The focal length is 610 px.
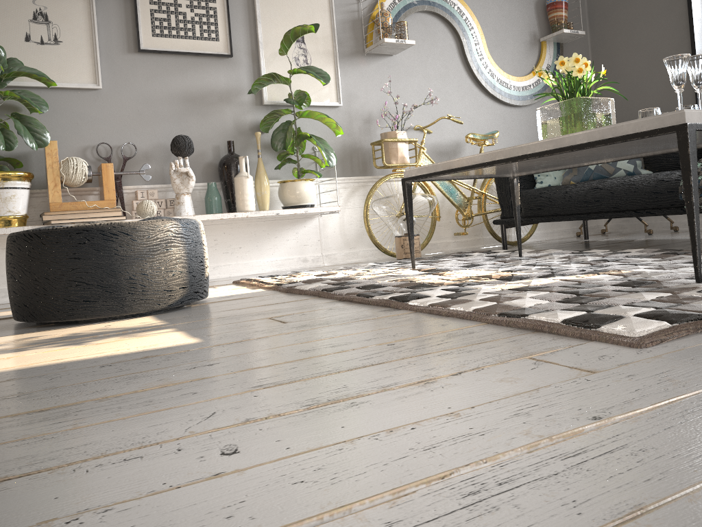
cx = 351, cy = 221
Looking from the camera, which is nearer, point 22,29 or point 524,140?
point 22,29

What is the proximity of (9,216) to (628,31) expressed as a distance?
15.8 feet

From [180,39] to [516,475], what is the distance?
3610 mm

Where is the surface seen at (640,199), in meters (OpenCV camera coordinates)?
(1.53, -0.12, 3.20)

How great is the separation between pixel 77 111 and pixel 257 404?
119 inches

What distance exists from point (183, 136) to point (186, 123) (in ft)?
0.82

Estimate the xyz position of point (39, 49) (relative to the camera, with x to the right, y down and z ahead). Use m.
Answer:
(-1.72, -0.95, 3.35)

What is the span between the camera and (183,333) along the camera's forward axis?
5.51 ft

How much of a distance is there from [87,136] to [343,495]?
3.33 meters

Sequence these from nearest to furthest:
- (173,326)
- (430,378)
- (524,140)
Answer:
(430,378) < (173,326) < (524,140)

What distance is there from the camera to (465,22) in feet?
15.6

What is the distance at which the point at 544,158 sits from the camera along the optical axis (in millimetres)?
2370

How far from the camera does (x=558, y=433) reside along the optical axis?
0.70 meters

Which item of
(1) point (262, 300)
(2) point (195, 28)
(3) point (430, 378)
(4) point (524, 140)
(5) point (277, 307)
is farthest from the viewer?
(4) point (524, 140)

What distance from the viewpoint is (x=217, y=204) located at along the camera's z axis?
142 inches

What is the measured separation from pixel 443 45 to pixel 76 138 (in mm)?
2744

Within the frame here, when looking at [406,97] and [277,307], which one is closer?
[277,307]

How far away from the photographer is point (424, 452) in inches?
26.6

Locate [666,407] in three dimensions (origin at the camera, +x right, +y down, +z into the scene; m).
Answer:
(0.40, 0.23, 0.76)

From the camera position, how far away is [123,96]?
3.57 metres

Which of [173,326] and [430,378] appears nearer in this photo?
[430,378]

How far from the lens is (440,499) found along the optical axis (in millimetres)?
570

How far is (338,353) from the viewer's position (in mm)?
1257
